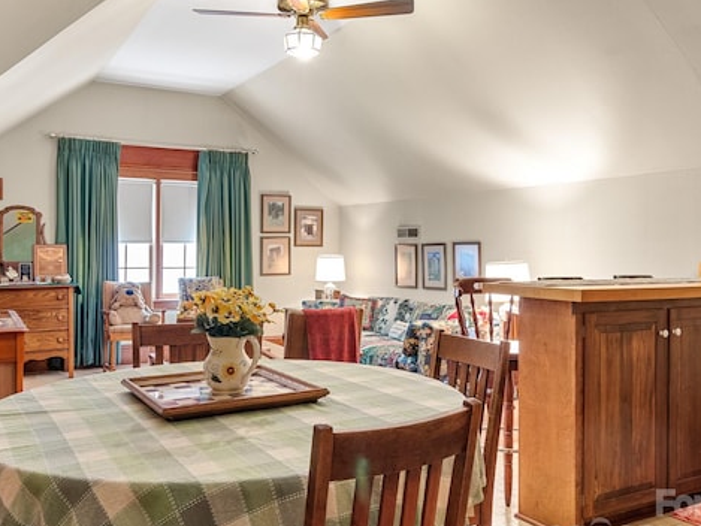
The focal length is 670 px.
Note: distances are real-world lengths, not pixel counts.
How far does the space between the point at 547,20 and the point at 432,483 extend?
3.46 metres

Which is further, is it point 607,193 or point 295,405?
point 607,193

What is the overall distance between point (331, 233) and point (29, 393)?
647 centimetres

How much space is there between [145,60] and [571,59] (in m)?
3.85

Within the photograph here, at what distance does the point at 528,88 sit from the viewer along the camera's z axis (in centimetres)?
459

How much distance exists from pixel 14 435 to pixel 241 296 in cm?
68

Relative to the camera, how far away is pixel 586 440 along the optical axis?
2802mm

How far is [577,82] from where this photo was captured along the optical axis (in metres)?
4.28

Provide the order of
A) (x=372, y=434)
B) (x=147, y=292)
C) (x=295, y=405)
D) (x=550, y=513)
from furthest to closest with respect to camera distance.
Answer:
(x=147, y=292) → (x=550, y=513) → (x=295, y=405) → (x=372, y=434)

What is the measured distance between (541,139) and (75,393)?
3.92 meters

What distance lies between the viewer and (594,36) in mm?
3885

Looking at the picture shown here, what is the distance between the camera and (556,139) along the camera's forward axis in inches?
192

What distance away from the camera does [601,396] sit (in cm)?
284

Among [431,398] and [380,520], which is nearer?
[380,520]

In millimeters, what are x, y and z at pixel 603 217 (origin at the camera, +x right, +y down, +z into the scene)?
(1866, -338, 4986)

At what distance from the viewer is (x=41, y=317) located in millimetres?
5989

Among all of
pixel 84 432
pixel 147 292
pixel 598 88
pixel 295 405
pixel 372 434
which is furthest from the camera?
pixel 147 292

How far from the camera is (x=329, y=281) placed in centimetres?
760

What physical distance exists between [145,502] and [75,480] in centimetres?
16

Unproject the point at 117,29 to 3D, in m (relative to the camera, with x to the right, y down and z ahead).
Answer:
(-1.56, -1.57, 4.42)

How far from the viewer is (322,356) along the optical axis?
4.69 metres

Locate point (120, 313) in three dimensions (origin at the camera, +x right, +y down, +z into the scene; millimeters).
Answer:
(-2319, 503, 6656)

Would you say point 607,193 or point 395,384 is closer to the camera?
point 395,384
